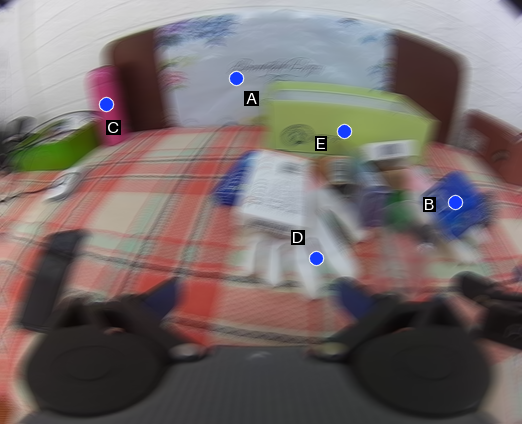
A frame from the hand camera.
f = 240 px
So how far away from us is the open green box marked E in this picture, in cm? 33.7 cm
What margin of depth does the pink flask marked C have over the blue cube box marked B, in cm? 22.6 cm
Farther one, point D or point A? point A
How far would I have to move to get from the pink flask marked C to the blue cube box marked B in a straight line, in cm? 65.4 cm
